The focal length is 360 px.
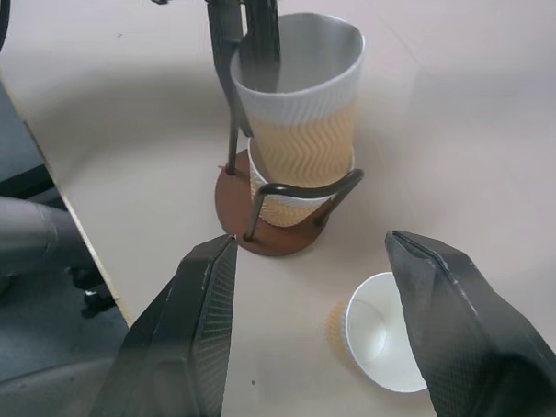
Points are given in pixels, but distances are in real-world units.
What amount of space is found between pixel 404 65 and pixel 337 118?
284 mm

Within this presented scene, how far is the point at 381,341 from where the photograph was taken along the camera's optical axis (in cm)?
30.0

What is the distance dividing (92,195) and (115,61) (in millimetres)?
143

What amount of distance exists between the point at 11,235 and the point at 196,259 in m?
0.47

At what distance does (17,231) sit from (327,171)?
41.1 centimetres

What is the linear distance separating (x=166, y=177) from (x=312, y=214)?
136mm

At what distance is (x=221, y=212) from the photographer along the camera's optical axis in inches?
12.74

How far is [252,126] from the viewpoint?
0.686 feet

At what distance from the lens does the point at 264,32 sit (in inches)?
7.45

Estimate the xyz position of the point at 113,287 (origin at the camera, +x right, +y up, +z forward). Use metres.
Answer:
(-0.135, -0.065, 0.296)

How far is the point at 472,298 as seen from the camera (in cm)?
6.4

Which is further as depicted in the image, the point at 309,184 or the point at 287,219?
the point at 287,219

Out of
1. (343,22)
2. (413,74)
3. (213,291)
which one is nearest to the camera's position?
(213,291)

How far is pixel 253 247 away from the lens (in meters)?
0.32

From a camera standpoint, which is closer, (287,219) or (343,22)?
(343,22)

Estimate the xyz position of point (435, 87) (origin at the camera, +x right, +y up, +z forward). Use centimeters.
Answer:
(18.3, 14.1, 42.1)

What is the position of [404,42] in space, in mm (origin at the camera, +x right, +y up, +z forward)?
(153, 200, 435)

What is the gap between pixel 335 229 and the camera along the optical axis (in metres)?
0.33

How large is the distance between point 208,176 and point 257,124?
0.476 feet

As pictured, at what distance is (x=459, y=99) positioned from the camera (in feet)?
1.38

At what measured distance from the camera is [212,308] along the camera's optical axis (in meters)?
0.07

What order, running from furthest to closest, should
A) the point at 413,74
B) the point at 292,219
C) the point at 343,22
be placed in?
the point at 413,74, the point at 292,219, the point at 343,22
